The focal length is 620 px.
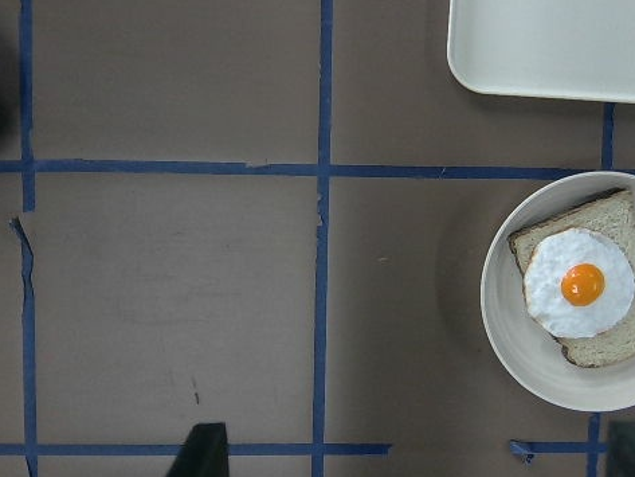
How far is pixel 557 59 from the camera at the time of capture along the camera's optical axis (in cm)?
50.2

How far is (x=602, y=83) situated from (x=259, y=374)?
1.242 feet

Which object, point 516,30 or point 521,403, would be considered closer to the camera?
point 516,30

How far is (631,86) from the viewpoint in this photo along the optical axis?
0.503 m

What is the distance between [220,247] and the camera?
1.729 ft

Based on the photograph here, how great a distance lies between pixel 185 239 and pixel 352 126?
0.548ft

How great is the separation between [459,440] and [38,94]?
1.492 feet

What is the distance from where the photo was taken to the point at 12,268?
53.2 cm

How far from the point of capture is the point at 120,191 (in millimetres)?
524

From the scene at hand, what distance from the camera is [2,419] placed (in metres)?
0.546

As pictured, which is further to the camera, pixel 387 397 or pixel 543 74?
pixel 387 397

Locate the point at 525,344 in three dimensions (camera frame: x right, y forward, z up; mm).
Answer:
(175, 516, -89)

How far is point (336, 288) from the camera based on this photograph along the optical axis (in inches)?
20.79

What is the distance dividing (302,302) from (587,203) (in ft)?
0.829

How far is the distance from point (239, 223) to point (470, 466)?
0.290 m

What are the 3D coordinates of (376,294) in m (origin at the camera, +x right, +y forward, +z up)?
(0.050, 0.528, -0.048)

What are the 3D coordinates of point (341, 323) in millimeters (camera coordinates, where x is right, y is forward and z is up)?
(21, 531, -72)

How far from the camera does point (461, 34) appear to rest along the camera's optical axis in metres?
0.501

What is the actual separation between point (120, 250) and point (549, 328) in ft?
1.180

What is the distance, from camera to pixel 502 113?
0.510 metres
